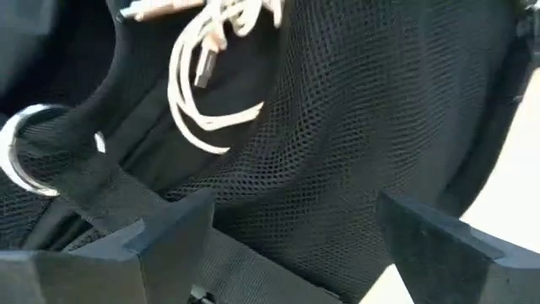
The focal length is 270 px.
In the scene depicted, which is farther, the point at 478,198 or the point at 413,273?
the point at 478,198

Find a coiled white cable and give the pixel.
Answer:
(218, 122)

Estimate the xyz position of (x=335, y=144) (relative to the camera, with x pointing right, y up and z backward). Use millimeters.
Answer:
(32, 5, -141)

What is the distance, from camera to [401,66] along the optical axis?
0.134 m

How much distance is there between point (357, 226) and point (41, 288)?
139mm

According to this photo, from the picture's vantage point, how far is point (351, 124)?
0.139 meters

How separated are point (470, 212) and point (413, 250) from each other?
154mm

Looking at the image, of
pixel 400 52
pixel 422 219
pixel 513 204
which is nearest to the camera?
pixel 422 219

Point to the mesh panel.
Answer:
[294,194]

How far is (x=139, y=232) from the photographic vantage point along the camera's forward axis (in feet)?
0.222

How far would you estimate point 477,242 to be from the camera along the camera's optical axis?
64 millimetres

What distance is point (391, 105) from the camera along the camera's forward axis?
0.136 m

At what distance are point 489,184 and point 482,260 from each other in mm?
178

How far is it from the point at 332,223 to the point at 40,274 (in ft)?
0.427

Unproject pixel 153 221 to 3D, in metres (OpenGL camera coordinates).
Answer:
(-0.032, -0.018, -0.074)

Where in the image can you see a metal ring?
(17,152)

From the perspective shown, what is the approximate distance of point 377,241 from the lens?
0.513 feet

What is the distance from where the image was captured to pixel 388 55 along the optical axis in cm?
13.3

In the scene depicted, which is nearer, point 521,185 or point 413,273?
point 413,273

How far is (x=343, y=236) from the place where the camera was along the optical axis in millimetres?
150
